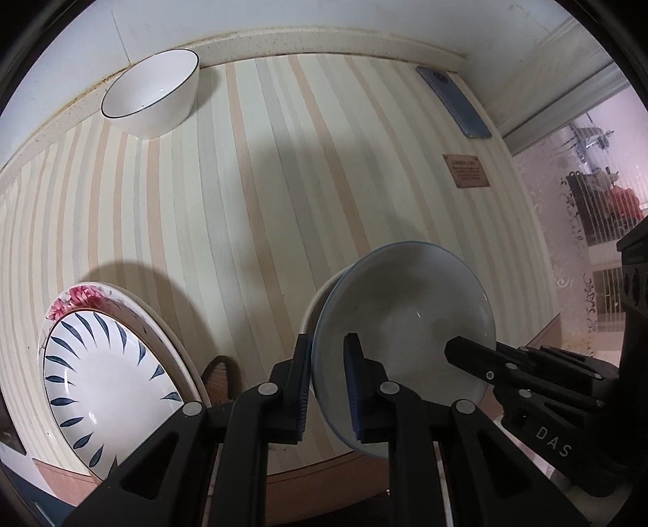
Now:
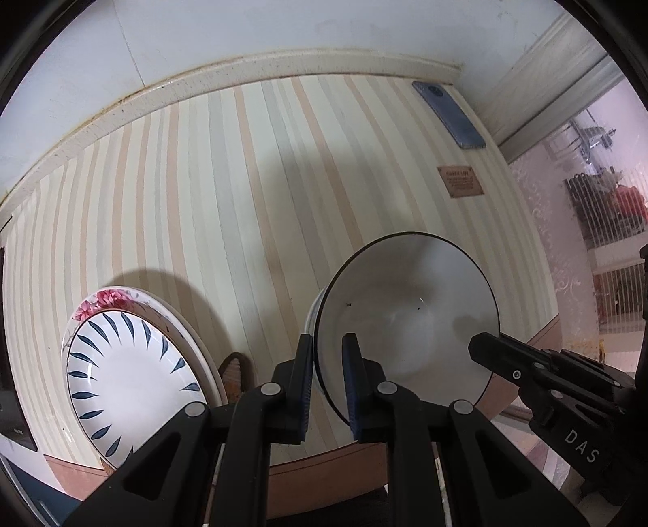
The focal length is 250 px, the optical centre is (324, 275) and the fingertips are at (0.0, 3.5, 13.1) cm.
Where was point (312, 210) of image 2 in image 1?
[309, 197]
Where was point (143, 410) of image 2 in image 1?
[124, 418]
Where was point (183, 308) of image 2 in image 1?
[162, 306]
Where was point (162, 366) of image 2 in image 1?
[140, 372]
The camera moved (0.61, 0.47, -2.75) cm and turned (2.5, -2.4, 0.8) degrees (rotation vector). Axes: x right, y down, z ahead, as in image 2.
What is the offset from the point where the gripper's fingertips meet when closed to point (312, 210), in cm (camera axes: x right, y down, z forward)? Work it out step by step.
In image 1: (309, 197)
Lens distortion: small
With the camera's turn undone = (309, 197) rotated by (-2.5, 2.4, -0.8) degrees = (319, 209)
Shift in x = 319 - 312 = 7 px, too small to triangulate
Depth ~ 25.1 cm
Right of the camera = (x - centre x) * depth / focal length = (312 - 324) * 25.1 / 250 = -1.2 cm
Down from the camera = (y - centre y) * depth / focal length = (210 - 275) * 25.1 / 250 = -6.5 cm
From the fingertips = (right, down, depth) - fingertips = (-1.2, -6.5, 25.1) - (0.0, 3.5, 13.1) = (-1.2, -10.0, 12.0) cm
Between the fingers? no
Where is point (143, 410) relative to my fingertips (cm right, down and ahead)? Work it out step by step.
In image 1: (124, 418)
Lens distortion: too large to triangulate
Depth ~ 17.2 cm
Right of the camera ~ -18.1 cm
Down from the camera ~ 13.5 cm
From the fingertips = (right, down, depth) - fingertips = (-18.1, 13.5, 17.2) - (0.0, 3.5, 13.1) = (-18.1, 10.0, 4.1) cm
Between the fingers? no
